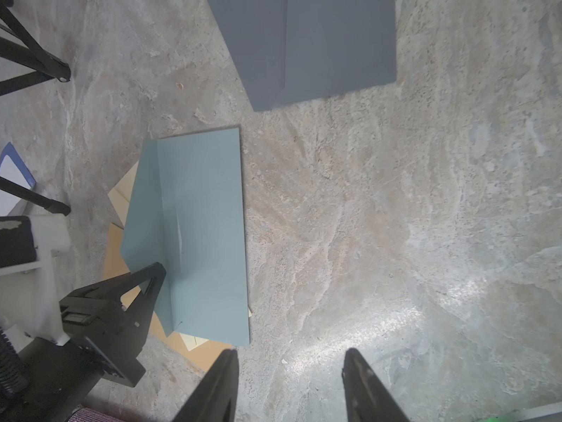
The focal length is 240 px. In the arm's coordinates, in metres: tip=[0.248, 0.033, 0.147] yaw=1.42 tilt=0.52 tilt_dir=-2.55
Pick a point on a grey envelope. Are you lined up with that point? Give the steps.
Grey envelope: pixel (319, 48)
Going straight down, the gripper lands at: (341, 268)
Gap right in the image: about -0.024 m
Gap up in the image: about 0.184 m
Image right, in the arm's axes = (cos(yaw), sin(yaw)) = (cos(1.42), sin(1.42)) = (0.150, 0.989)
Image up, in the arm's axes = (-sin(yaw), cos(yaw)) = (-0.989, 0.150)
Move = gap right * image right + gap up * image up = -0.024 * (0.150, 0.989) + 0.184 * (-0.989, 0.150) = (-0.186, 0.004) m
New position = tip + move = (0.248, 0.033) + (-0.186, 0.004) = (0.062, 0.037) m
Length of the move = sqrt((-0.186)^2 + 0.004^2) = 0.186 m
Lined up (within 0.02 m)? 0.186 >= 0.02, so no
